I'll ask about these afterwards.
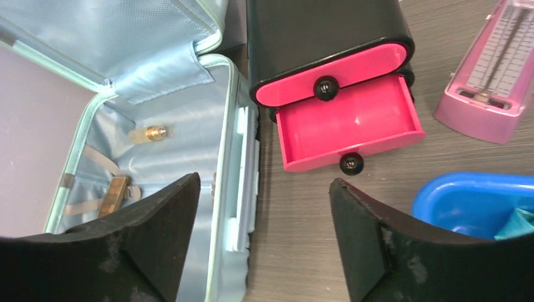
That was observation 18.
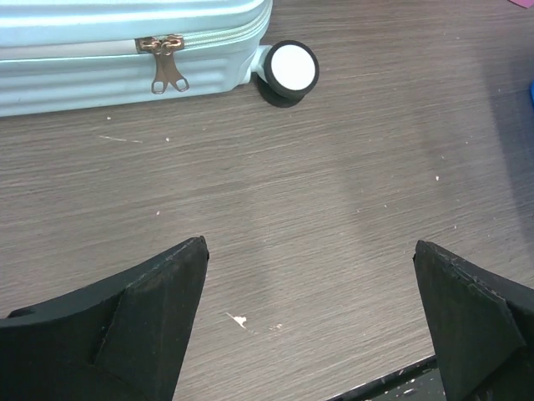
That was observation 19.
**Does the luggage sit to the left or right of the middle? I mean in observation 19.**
left

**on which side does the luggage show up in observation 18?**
left

